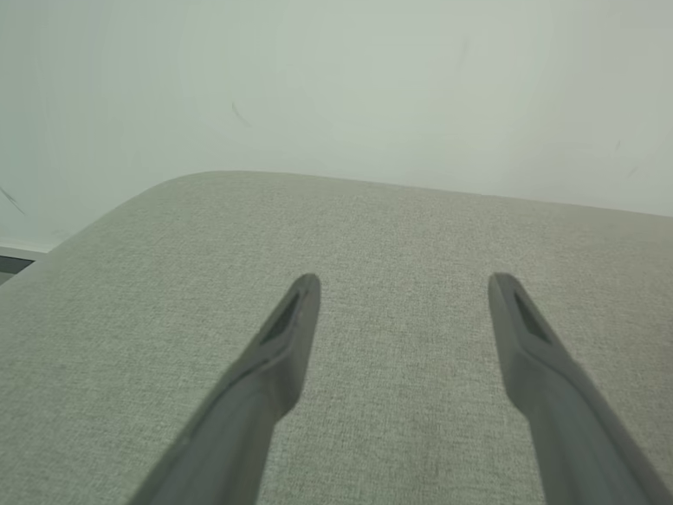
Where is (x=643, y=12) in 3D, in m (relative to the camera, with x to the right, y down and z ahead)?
(0.375, -0.298, 0.467)

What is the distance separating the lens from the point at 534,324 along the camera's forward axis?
85mm

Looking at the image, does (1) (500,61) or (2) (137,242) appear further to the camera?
(1) (500,61)

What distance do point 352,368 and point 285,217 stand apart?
19.6 centimetres

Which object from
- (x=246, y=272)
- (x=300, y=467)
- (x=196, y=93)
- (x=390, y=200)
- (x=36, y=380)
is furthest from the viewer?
(x=196, y=93)

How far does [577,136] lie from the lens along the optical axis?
1.812 feet

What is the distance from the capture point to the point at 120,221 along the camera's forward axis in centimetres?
41.8

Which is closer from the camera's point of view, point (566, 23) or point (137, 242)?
point (137, 242)

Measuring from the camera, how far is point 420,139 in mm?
610

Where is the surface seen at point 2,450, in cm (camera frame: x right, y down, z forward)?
(-15.5, 9.2, 20.5)

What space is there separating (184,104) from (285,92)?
0.160 metres

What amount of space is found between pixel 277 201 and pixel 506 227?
0.221 m

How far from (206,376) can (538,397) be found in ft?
0.651

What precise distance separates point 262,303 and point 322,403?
91mm

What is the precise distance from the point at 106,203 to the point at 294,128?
1.261ft

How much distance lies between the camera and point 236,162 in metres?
0.699

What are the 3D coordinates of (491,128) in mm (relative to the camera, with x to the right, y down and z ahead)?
(220, -177, 578)

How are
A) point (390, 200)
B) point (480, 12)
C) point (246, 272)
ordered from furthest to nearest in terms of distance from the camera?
1. point (480, 12)
2. point (390, 200)
3. point (246, 272)

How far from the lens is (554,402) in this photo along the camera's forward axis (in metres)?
0.068

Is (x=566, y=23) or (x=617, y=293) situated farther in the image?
(x=566, y=23)

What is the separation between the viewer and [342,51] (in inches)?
22.90

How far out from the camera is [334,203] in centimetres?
42.0

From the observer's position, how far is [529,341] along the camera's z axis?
79 millimetres
